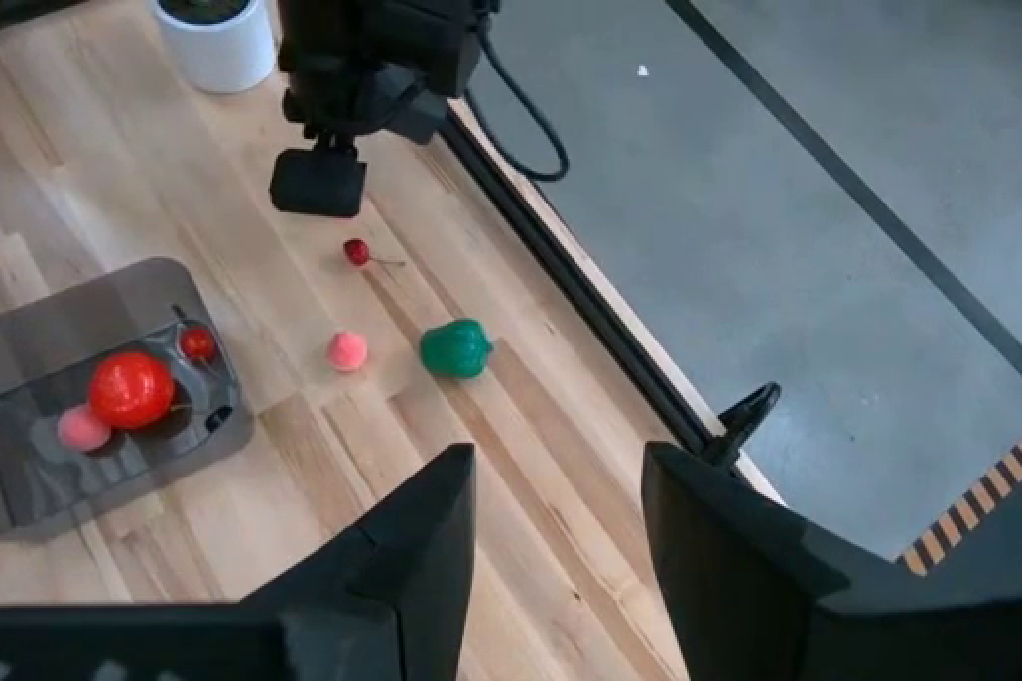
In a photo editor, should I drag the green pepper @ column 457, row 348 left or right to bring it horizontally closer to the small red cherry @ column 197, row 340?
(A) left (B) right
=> (A) left
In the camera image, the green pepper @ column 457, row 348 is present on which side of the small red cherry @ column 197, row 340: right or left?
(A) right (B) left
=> (A) right
